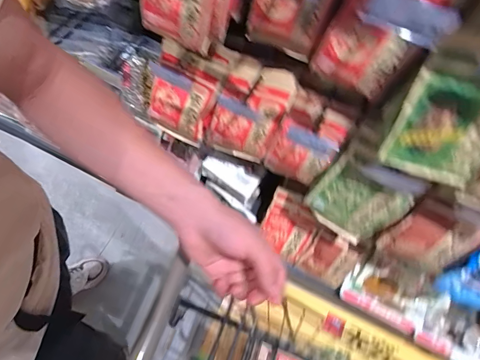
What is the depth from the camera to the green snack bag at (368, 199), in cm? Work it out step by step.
Opposite edges: (320, 177), (400, 220)
True size across the view ~ 21.1 cm
Size in the image = sqrt((400 - 320)**2 + (220 - 177)**2) = 91 px
Focal length ~ 350 px
Depth = focal length * true size / size in the image = 350 * 21.1 / 91 = 81.2 cm
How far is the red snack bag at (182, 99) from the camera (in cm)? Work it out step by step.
Opposite edges: (181, 47), (182, 137)
True size across the view ~ 22.8 cm
Size in the image = sqrt((182 - 181)**2 + (137 - 47)**2) = 90 px
Depth = focal length * true size / size in the image = 350 * 22.8 / 90 = 88.7 cm
